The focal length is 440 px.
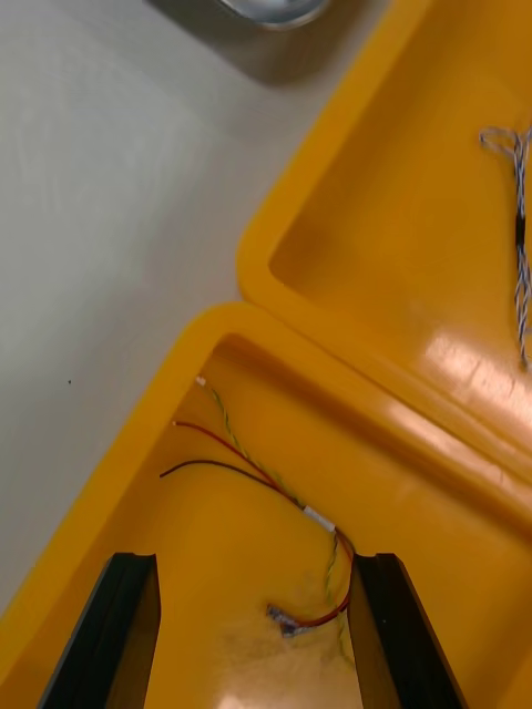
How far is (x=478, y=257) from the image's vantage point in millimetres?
283

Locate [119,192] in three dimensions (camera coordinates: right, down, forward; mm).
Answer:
(-78, -92, 248)

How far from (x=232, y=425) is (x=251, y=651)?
0.146 meters

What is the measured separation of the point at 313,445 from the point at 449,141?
212 mm

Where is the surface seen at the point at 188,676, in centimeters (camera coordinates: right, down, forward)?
(-4.2, 20.0, 26.8)

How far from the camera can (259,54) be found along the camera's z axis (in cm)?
25.8

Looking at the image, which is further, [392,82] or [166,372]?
[392,82]

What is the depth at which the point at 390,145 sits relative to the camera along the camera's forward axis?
10.67 inches

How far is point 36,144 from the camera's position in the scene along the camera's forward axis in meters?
0.240

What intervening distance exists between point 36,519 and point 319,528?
0.557 ft

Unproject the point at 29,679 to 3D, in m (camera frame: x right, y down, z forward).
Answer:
(-0.134, 0.192, 0.254)

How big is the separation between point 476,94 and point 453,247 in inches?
3.89

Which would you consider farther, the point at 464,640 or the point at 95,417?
the point at 464,640

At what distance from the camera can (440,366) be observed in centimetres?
28.3

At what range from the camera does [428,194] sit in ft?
0.905

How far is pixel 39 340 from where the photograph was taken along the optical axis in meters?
0.245

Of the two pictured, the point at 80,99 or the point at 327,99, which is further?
the point at 327,99

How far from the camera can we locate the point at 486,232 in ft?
0.927

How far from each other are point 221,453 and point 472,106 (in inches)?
10.69

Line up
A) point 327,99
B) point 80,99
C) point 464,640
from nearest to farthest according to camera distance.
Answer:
point 80,99 < point 327,99 < point 464,640

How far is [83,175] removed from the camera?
0.244 m

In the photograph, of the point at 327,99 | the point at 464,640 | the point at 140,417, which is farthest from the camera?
the point at 464,640

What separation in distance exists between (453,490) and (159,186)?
0.877ft
